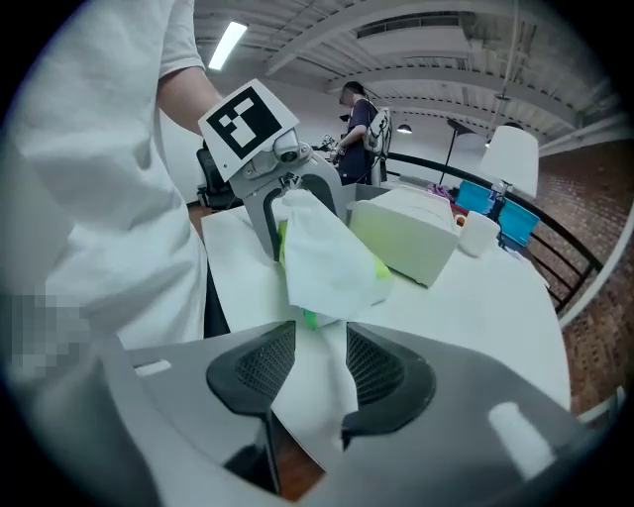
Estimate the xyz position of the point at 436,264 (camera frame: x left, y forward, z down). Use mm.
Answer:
(-151, 162, 16)

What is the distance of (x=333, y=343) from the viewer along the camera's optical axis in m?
0.13

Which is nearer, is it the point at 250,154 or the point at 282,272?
the point at 250,154

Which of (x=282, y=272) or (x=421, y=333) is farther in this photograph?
(x=282, y=272)

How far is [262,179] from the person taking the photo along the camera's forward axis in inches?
6.03

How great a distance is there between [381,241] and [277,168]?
16.4cm

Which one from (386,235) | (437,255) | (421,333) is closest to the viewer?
(421,333)

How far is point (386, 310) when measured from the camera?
0.514ft

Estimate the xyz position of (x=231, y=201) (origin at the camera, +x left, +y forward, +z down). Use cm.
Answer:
(97.6, 149.9, -57.3)

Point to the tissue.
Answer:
(326, 258)

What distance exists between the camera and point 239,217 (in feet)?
1.13

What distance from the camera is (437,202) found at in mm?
273

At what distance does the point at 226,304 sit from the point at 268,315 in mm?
55

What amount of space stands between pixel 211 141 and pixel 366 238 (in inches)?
8.68

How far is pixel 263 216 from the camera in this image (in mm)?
173

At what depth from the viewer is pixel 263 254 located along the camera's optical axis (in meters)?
0.23

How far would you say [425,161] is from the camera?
124.2 cm

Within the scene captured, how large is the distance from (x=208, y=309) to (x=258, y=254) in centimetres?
10.8
